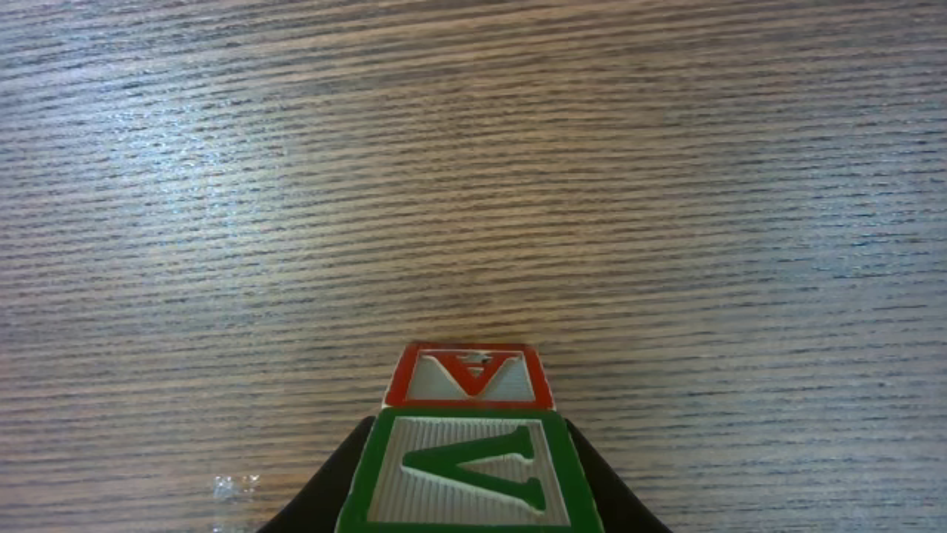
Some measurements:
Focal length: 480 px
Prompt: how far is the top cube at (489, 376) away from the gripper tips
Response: 0.014 m

